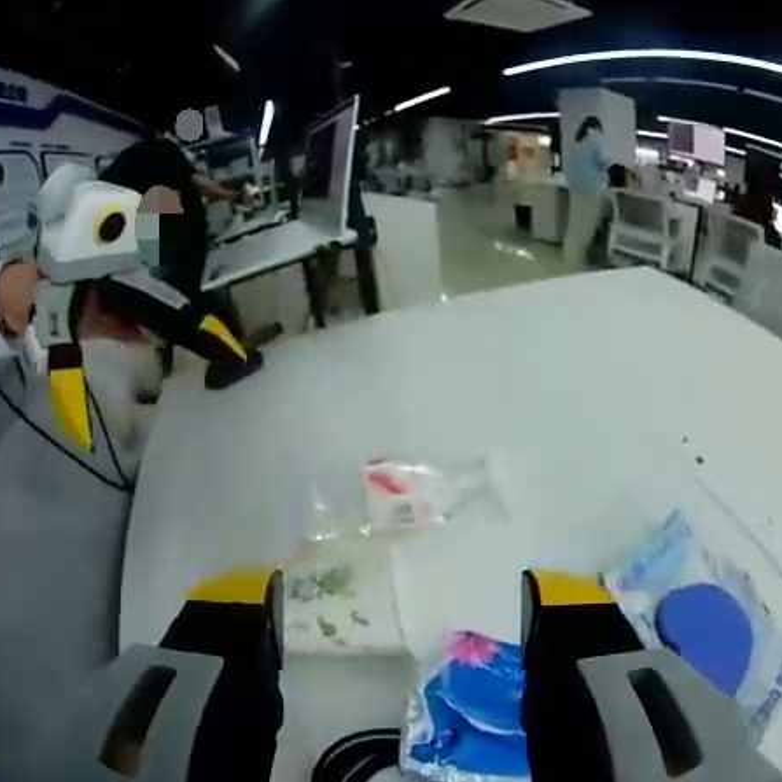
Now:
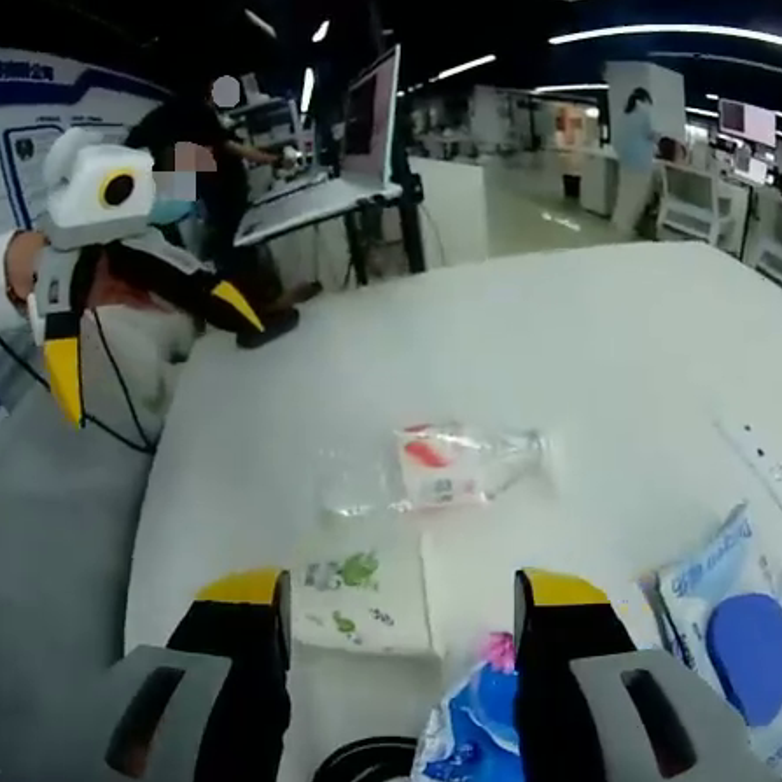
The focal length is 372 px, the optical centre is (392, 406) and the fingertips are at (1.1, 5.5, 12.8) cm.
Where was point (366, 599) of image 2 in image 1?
[344, 606]
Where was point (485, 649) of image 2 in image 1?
[451, 646]
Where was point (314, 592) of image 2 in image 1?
[298, 603]
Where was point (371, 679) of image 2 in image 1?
[354, 676]
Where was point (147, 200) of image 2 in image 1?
[134, 238]
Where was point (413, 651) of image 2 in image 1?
[389, 648]
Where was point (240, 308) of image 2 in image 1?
[227, 341]
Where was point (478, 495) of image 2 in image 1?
[436, 517]
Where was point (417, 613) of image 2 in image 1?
[389, 616]
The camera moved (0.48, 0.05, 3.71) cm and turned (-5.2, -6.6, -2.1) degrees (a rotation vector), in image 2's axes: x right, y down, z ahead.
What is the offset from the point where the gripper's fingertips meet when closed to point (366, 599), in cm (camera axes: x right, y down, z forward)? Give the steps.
Same point in image 1: (344, 606)
Lens distortion: too large to triangulate
Depth ~ 16.7 cm
Right of the camera ~ -1.3 cm
Down from the camera ~ 9.6 cm
From the fingertips = (right, down, depth) - fingertips = (-1.3, 9.6, 16.7) - (1.1, 5.5, 12.8) = (-2.4, 4.1, 3.9) cm
Between the fingers? no
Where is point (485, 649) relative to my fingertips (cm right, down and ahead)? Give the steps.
Same point in image 1: (451, 646)
Lens distortion: significant, but it mostly cancels in the depth
Without the rotation = (451, 646) rotated by (5.2, 6.6, 2.1) degrees = (484, 608)
Parallax in y = 608 - 649 = -41 px
Pixels from centre = 608 - 406 = 202 px
Depth = (focal length * move down - pixels from centre * move ahead) / parallax = (372 * 0.05 - 202 * 3.71) / (-41) = (18.6 - 749.42) / (-41) = -730.82 / (-41) = 17.8 cm
Right of the camera ~ 5.5 cm
Down from the camera ~ 14.2 cm
From the fingertips = (right, down, depth) - fingertips = (5.5, 14.2, 17.8) - (1.1, 5.5, 12.8) = (4.4, 8.7, 5.0) cm
Between the fingers? no
